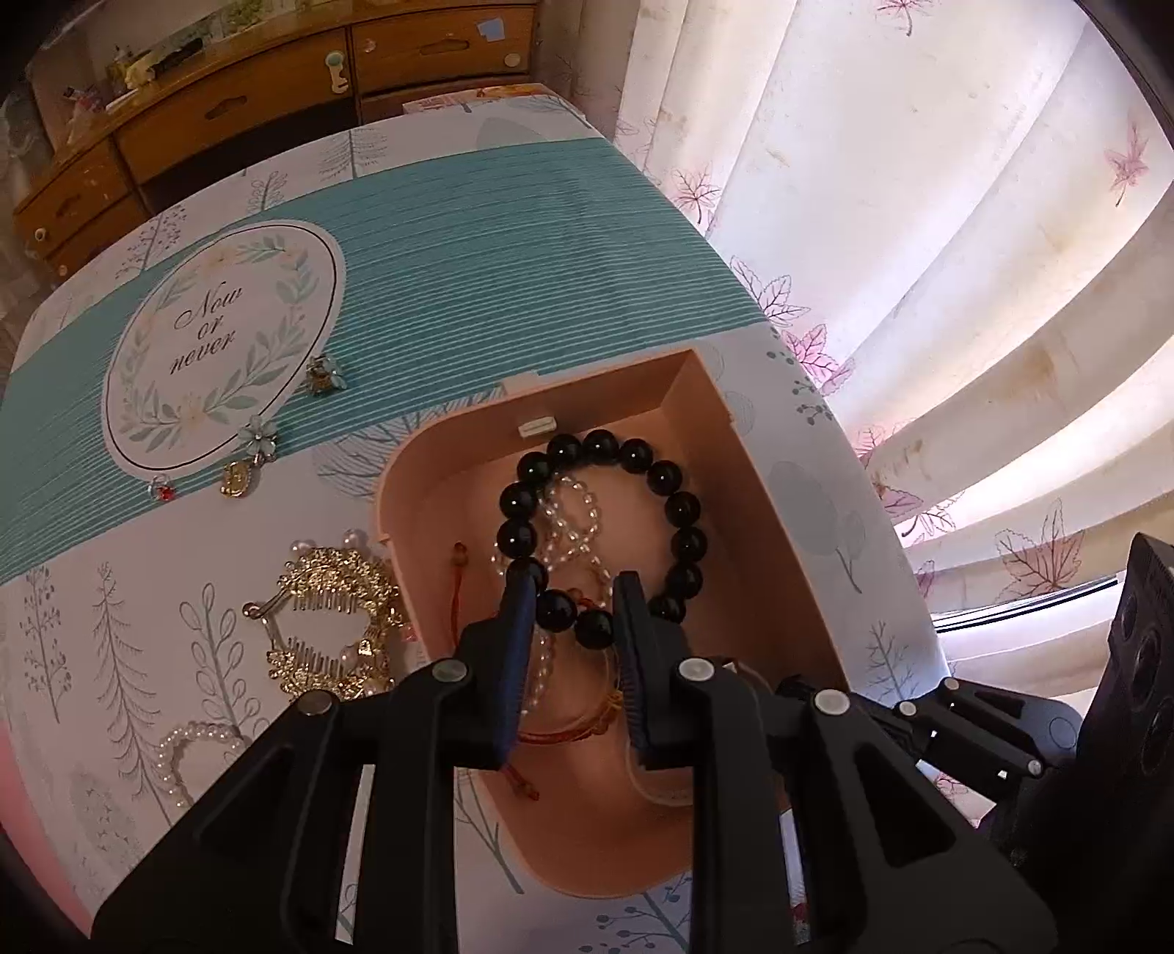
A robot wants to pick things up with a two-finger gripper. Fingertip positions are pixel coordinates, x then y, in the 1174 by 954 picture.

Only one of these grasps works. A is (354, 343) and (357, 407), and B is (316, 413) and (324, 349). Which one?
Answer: B

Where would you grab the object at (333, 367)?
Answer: [[296, 385], [364, 369]]

